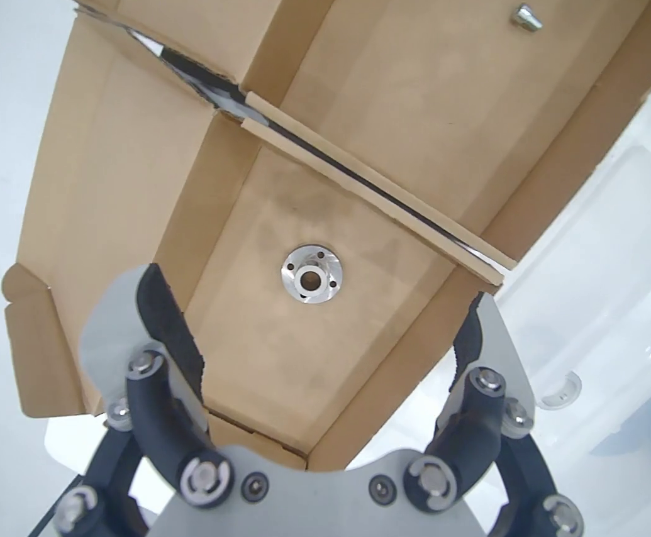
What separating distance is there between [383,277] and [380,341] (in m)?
0.067

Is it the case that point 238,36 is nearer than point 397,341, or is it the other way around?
point 238,36

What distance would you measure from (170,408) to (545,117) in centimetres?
30.9

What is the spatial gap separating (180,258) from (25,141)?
0.379m

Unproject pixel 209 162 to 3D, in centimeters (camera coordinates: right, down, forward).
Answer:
(-8.2, -7.5, 21.0)

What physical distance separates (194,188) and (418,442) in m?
0.350

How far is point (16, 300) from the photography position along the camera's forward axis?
0.339 metres

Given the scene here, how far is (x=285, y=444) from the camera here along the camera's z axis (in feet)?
1.126

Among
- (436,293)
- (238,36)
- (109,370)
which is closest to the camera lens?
(109,370)

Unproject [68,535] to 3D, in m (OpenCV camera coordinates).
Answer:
(-0.053, 0.055, 0.053)

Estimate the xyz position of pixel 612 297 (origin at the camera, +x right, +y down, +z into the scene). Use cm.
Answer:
(27.3, 2.7, 27.6)

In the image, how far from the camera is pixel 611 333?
288 millimetres

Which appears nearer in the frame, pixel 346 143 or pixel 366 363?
pixel 346 143

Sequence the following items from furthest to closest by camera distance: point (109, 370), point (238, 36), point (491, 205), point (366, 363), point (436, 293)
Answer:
point (366, 363), point (436, 293), point (491, 205), point (238, 36), point (109, 370)

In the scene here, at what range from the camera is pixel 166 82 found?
19.8 cm

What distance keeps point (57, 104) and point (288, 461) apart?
47.5cm

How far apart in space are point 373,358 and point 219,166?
22.7 cm

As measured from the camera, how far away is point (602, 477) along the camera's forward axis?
351 mm

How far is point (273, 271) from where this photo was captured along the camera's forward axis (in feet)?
0.933

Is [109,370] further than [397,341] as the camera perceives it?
No

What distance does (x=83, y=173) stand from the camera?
316mm

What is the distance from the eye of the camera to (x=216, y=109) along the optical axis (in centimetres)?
19.1

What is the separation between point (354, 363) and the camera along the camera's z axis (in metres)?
0.308
